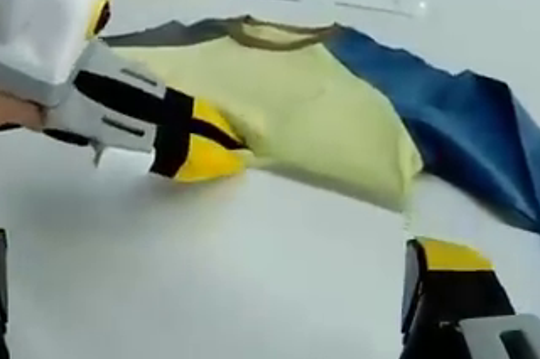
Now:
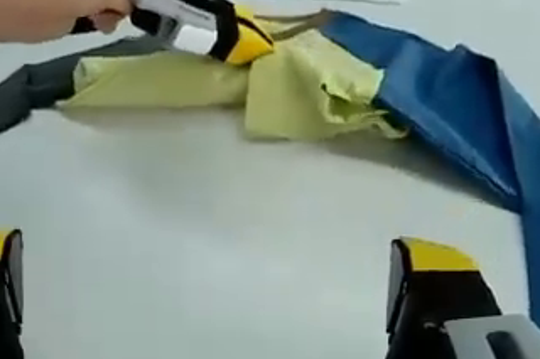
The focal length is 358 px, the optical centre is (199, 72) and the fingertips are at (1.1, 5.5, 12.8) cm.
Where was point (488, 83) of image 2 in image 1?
[502, 107]
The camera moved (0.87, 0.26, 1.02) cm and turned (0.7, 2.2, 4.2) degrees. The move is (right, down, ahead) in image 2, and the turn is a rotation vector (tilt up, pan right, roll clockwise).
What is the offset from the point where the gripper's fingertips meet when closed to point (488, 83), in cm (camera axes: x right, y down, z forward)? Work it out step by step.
Match in image 1: (502, 107)
Lens distortion: too large to triangulate
Depth by eye ≈ 19.9 cm
Right of the camera ≈ 21.1 cm
Down from the camera ≈ 0.8 cm
From the fingertips = (right, down, depth) − fingertips = (21.1, 0.8, 19.9) − (1.1, 5.5, 12.8) = (20.0, -4.7, 7.1) cm
Between the fingers? no
